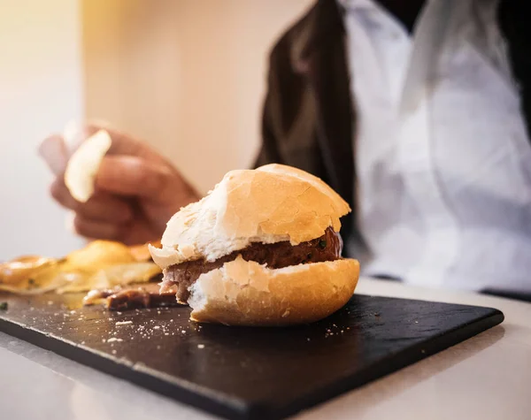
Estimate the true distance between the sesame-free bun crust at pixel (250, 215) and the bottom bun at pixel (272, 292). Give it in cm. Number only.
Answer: 3.7
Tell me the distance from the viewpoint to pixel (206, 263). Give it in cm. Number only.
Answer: 39.8
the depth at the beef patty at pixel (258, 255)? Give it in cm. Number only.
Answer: 39.2
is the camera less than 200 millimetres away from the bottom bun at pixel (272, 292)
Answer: no
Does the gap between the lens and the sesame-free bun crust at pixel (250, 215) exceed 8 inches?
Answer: yes
